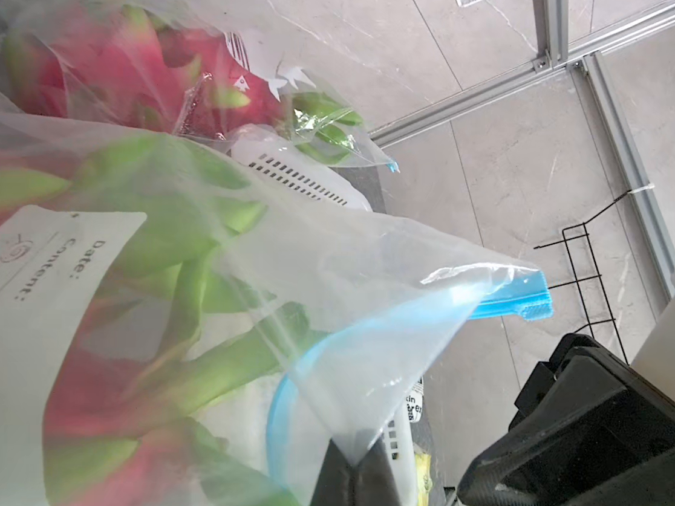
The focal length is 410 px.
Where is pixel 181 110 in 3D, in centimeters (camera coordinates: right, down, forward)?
(-10.6, -9.2, 27.8)

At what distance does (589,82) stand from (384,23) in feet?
1.47

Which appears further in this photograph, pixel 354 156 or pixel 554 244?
pixel 554 244

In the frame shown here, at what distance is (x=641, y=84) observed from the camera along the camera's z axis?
2.360 feet

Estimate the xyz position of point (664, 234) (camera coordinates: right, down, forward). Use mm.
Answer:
(568, -31, 680)

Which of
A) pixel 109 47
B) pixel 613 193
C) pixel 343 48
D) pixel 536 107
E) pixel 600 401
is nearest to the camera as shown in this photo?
pixel 600 401

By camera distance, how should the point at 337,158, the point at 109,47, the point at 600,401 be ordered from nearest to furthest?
the point at 600,401
the point at 109,47
the point at 337,158

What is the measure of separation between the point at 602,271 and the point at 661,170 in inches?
7.75

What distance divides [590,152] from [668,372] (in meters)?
0.75

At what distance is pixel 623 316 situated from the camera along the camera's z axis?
72.9cm

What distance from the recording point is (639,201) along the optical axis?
0.70m

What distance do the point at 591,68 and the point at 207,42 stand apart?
0.76 meters

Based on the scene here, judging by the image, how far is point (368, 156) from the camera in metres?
0.41

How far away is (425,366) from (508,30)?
0.76 metres

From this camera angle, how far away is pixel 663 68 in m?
0.70

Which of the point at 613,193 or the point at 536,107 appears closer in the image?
the point at 613,193

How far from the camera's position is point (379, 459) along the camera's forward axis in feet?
0.28

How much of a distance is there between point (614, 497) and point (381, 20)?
633 millimetres

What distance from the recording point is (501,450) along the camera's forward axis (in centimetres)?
15.3

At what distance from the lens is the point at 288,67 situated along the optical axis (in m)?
0.34

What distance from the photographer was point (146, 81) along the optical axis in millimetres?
255

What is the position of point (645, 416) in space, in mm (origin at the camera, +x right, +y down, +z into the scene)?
(114, 56, 148)

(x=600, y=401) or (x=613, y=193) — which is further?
(x=613, y=193)
